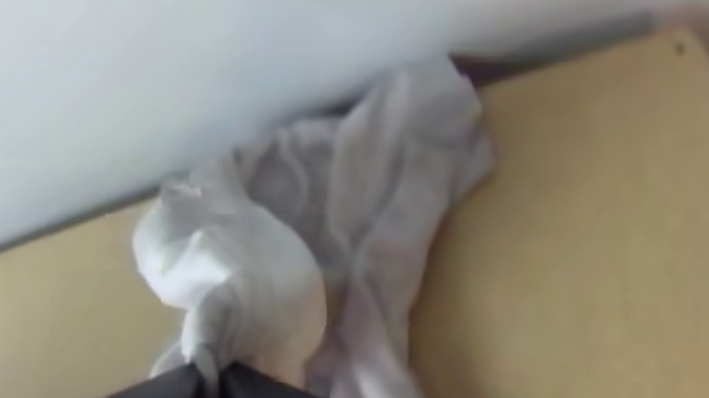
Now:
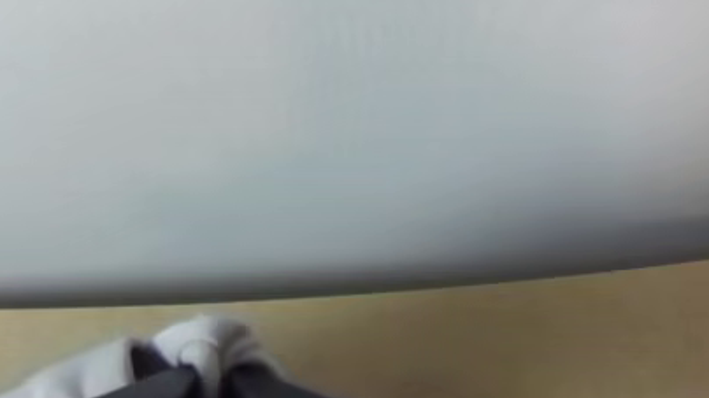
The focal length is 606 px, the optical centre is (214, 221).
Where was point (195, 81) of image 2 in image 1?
[211, 72]
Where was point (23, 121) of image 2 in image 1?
[135, 110]
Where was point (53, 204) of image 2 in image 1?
[155, 140]
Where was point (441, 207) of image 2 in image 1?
[341, 90]
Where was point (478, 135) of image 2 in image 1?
[346, 57]
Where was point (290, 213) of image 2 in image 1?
[270, 112]
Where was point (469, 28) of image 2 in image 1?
[324, 19]
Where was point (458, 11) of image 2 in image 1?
[317, 15]
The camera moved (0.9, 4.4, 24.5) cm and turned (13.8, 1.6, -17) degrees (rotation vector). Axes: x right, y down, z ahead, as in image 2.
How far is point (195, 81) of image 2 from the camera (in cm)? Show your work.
Same point in image 1: (211, 72)
Lens distortion: small
Without the rotation = (211, 72) rotated by (-13.8, -1.6, 17) degrees = (216, 222)
Shift in y = 222 - 81 = 141 px
Pixels from centre = 222 - 221 = 1 px
Depth = (focal length × move down - pixels from centre × move ahead) / shift = (606 × 4.4 - 1 × 24.5) / 141 = (2666.4 - 24.5) / 141 = 2641.9 / 141 = 18.7 cm
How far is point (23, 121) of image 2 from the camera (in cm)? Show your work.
Same point in image 1: (135, 110)
Lens distortion: too large to triangulate
Depth by eye ≈ 21.0 cm
